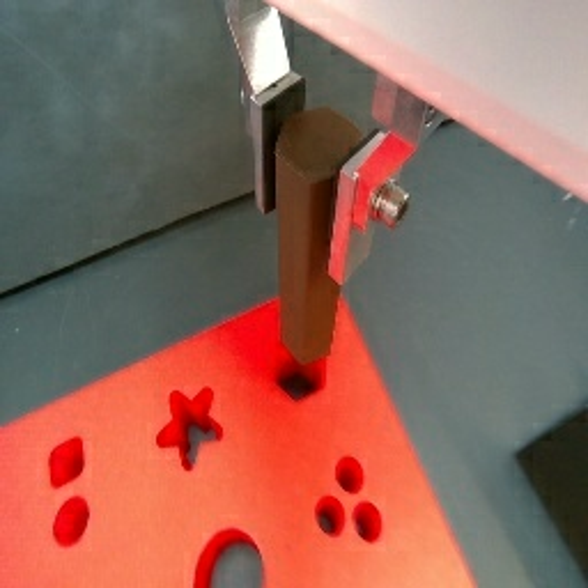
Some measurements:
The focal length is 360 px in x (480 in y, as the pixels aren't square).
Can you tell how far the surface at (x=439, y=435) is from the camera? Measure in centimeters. Somewhere near 26.0 cm.
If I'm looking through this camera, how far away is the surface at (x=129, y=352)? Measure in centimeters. The surface at (x=129, y=352) sits about 28.3 cm away.
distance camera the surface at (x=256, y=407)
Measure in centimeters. About 21.5 cm from the camera.
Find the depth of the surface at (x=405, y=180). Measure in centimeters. I'd estimate 36.8 cm.
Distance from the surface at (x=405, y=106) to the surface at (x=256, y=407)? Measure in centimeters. About 15.5 cm, straight-line.
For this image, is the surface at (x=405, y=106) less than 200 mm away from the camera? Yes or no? Yes.
